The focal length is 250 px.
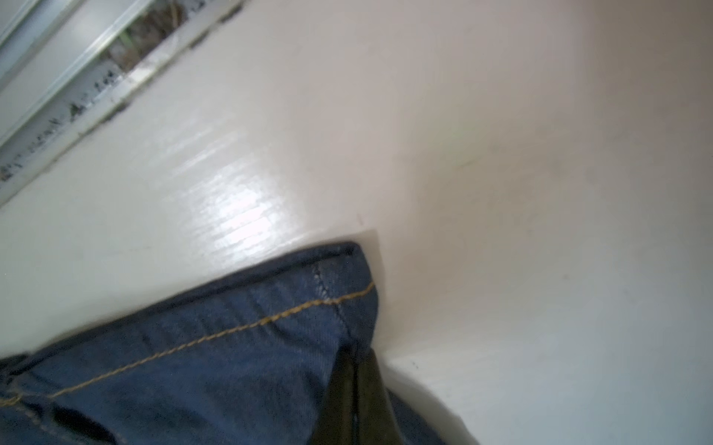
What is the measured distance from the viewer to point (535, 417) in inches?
4.10

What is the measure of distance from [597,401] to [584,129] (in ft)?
0.338

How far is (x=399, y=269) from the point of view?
7.9 cm

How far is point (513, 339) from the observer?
88 mm

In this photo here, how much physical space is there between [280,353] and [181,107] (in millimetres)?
80

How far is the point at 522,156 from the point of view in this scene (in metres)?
0.063

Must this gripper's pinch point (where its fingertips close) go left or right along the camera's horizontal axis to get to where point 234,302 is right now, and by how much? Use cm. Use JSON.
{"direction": "left", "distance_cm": 4.1}

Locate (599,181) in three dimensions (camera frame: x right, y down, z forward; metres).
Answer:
(0.063, -0.010, 0.064)

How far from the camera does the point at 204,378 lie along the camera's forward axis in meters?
0.100

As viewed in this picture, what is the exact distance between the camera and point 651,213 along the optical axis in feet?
0.219

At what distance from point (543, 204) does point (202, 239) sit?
10.1 cm

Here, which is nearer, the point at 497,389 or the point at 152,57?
the point at 152,57

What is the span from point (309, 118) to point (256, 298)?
0.058m

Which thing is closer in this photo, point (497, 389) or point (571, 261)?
point (571, 261)

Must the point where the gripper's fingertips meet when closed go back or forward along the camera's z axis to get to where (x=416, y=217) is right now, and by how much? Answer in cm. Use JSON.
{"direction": "back", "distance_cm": 2.2}

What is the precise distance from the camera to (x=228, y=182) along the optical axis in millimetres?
72

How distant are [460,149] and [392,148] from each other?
17mm

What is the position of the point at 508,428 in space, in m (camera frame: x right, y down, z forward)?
(0.066, 0.084, 0.108)

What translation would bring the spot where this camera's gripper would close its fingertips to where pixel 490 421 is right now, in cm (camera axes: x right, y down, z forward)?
(5.9, 3.0, 1.3)

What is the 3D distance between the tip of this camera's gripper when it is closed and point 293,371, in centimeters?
2.4

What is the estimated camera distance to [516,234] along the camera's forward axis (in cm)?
7.2

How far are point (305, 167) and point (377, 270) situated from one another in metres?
0.037

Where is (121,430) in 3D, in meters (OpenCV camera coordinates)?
(-0.108, 0.090, 0.114)

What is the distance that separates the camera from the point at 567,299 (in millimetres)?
79
